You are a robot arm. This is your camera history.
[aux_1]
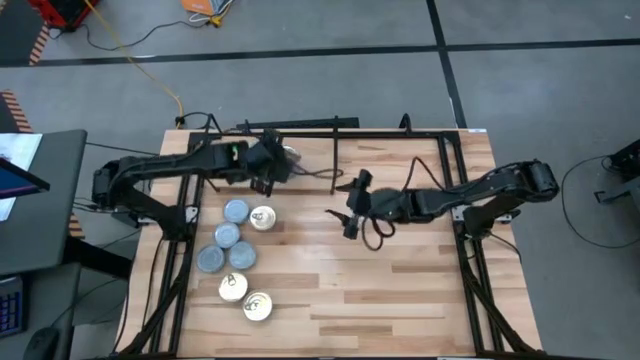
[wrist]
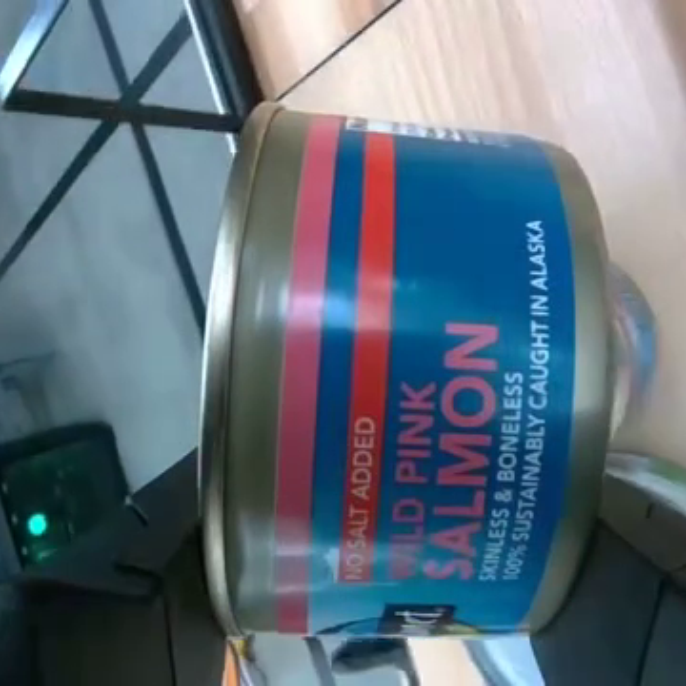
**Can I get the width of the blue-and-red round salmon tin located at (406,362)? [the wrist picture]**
4.7 centimeters

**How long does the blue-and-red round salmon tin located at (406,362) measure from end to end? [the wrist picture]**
6.7 centimeters

